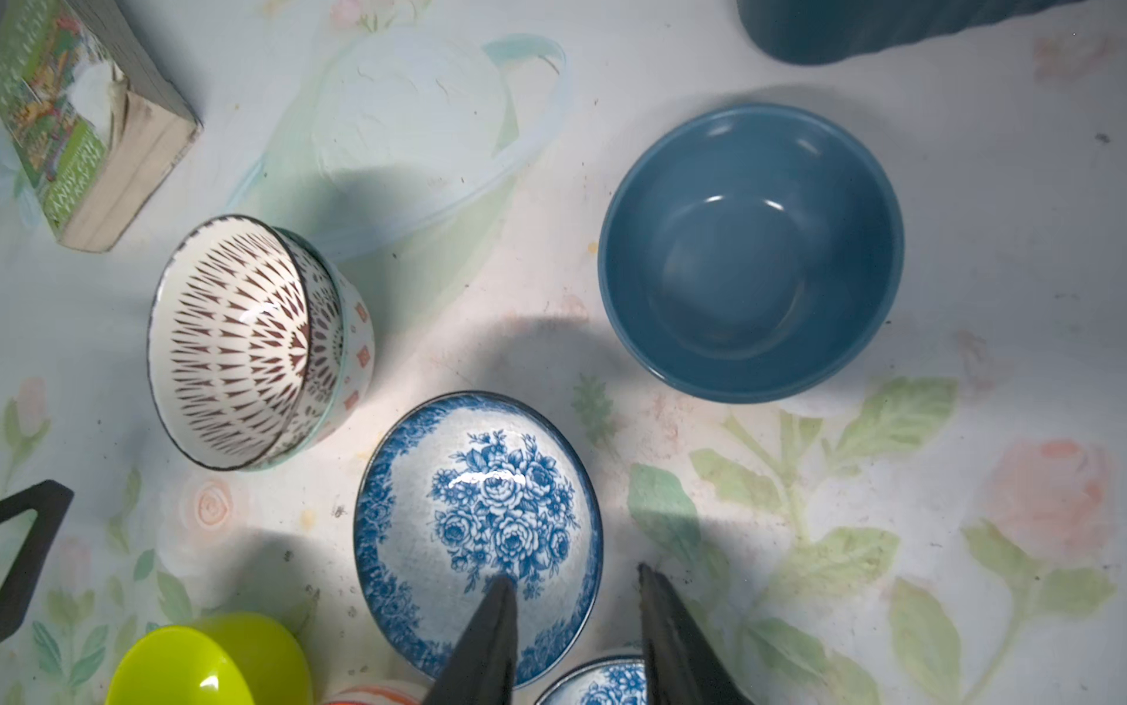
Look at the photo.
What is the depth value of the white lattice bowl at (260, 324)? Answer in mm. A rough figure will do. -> Around 234 mm.
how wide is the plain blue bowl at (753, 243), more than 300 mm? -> no
